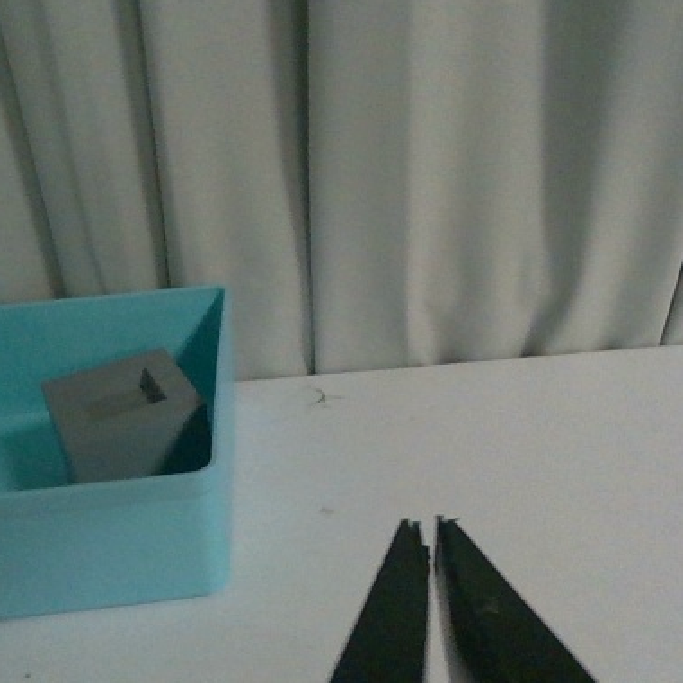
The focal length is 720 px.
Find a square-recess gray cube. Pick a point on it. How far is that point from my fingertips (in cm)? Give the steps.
Where the fingertips would meet: at (396, 536), depth ~ 10.0 cm
Square-recess gray cube: at (130, 419), depth ~ 45.2 cm
Ahead = object depth - fingertip depth = 45.2 - 10.0 = 35.2 cm
Right of the fingertips ~ -14.0 cm
Down from the fingertips ~ 0.6 cm
Total distance = sqrt(ahead**2 + right**2 + down**2) = sqrt(35.2**2 + (-14.0)**2 + 0.6**2) = 37.9 cm
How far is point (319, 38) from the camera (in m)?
0.474
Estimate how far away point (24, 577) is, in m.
0.405
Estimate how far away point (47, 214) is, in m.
0.538
